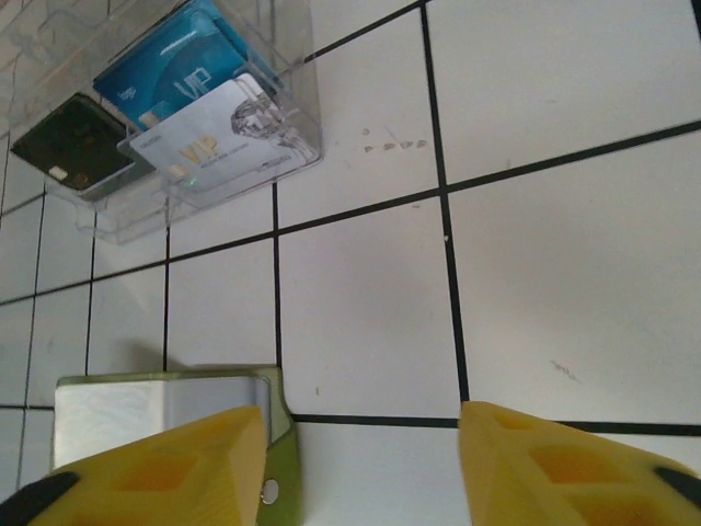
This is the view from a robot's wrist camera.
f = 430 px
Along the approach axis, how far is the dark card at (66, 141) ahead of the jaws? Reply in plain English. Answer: Something like 19.4 centimeters.
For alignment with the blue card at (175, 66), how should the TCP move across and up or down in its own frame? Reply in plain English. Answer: Shift 8.6 centimeters to the left and 6.7 centimeters up.
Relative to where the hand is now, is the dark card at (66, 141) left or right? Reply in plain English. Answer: From what I can see, left.
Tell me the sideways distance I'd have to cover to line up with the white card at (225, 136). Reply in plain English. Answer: About 6.8 centimeters to the left, I think.
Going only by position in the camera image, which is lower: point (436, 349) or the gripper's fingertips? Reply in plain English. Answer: In the camera image, the gripper's fingertips appear lower than point (436, 349).
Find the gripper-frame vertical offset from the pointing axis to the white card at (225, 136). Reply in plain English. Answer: Move 3.3 centimeters up.
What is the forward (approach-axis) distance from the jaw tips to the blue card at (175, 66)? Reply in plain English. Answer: It's 15.7 centimeters.
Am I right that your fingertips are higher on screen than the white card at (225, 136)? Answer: No.
